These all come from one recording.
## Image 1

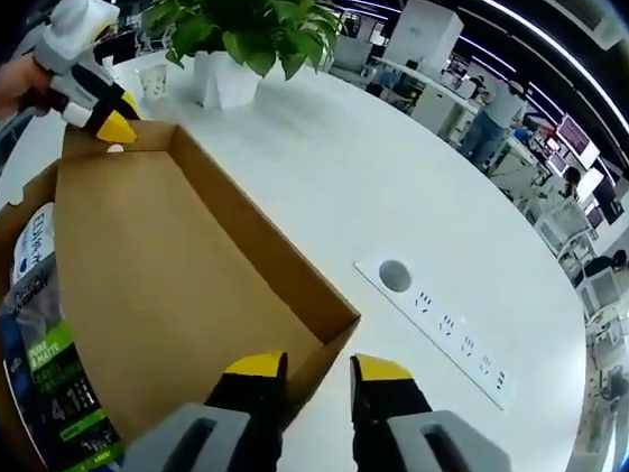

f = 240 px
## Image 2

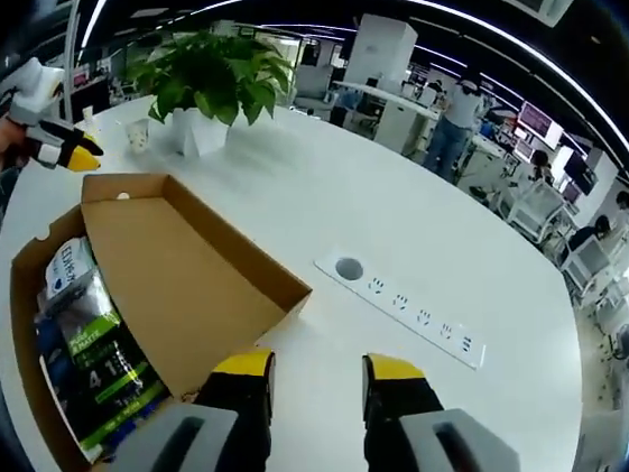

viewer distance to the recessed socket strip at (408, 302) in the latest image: 313mm
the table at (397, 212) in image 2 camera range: 481mm
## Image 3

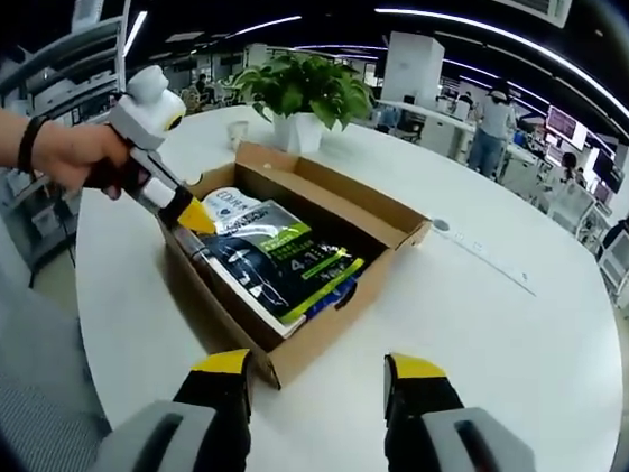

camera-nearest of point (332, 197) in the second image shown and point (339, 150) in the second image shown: point (332, 197) in the second image shown
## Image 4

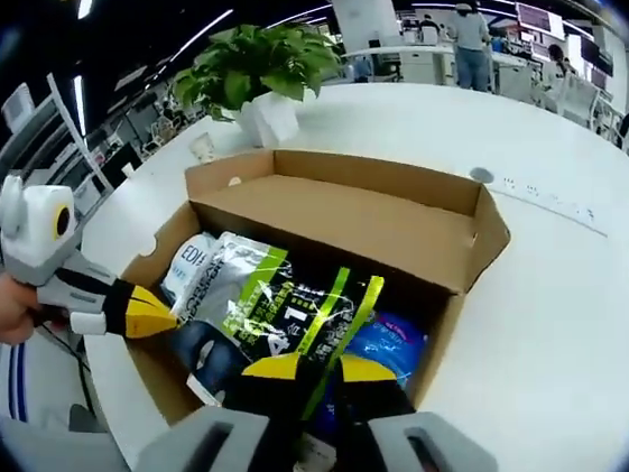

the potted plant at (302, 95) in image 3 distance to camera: 492mm
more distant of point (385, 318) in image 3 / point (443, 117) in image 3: point (443, 117) in image 3
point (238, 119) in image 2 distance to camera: 733mm
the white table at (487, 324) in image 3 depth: 248mm
